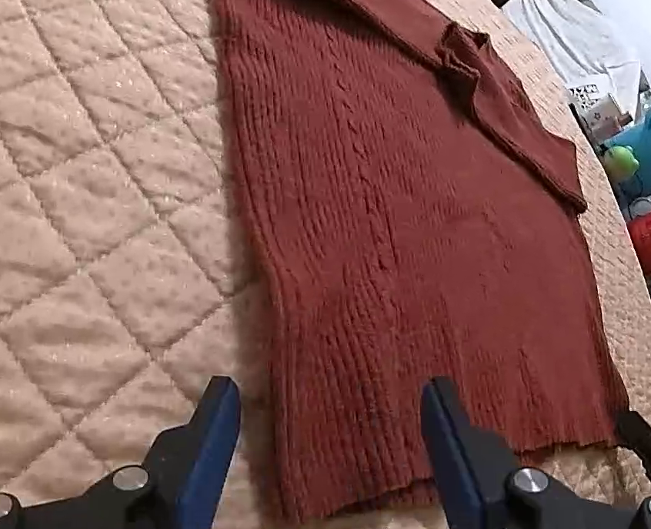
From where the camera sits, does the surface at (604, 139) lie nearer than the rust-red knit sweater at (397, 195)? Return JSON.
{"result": false}
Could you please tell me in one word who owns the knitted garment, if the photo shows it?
Unknown
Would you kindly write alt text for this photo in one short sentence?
A rust-red knit garment lies on a peach quilted surface in front of a gripper's two fingers.
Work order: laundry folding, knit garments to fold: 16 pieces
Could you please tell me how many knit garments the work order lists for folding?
16 pieces
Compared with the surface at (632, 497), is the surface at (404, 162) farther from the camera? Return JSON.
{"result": false}
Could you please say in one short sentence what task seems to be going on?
A gripper seems to be handling or folding a knit garment.
